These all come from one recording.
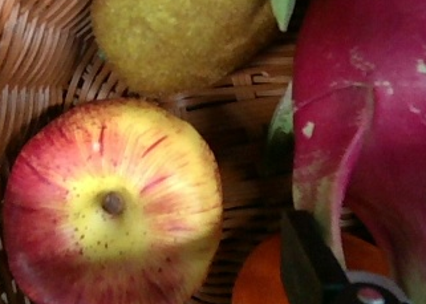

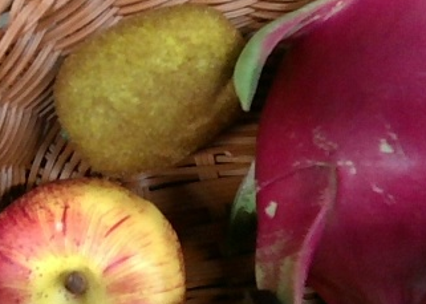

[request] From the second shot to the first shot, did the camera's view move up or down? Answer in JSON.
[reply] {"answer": "down"}
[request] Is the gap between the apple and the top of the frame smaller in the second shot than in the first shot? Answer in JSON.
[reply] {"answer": "no"}
